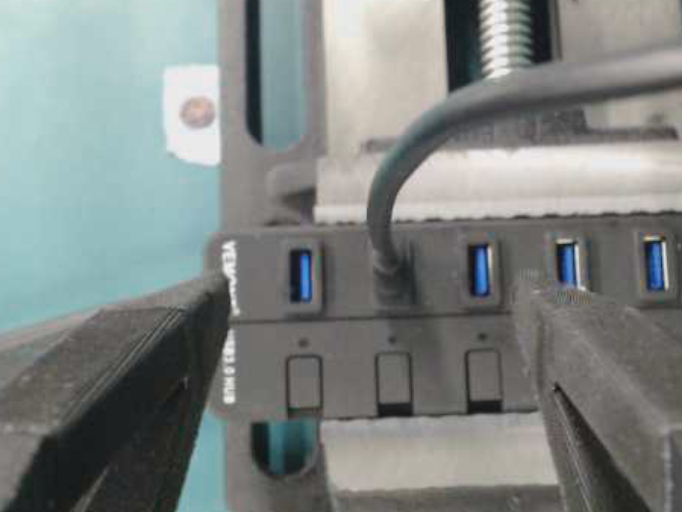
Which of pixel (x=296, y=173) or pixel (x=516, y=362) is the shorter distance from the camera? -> Between pixel (x=516, y=362) and pixel (x=296, y=173), the nearer to the camera turns out to be pixel (x=516, y=362).
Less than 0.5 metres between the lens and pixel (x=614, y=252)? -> yes
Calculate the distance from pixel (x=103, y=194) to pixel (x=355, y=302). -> Measured point to point, pixel (x=103, y=194) and pixel (x=355, y=302) are 0.102 metres apart.
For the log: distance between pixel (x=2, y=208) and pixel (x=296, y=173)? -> The estimated distance from pixel (x=296, y=173) to pixel (x=2, y=208) is 0.089 metres.
